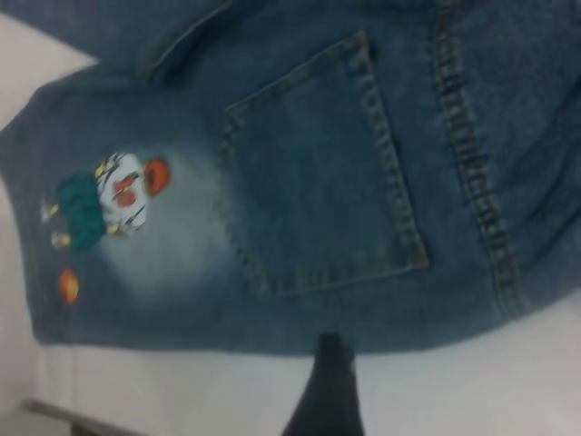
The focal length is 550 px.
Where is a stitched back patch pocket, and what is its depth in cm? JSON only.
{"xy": [318, 213], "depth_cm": 30.9}
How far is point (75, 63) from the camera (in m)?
0.440
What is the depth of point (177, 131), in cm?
37.4
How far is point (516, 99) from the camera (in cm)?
24.0
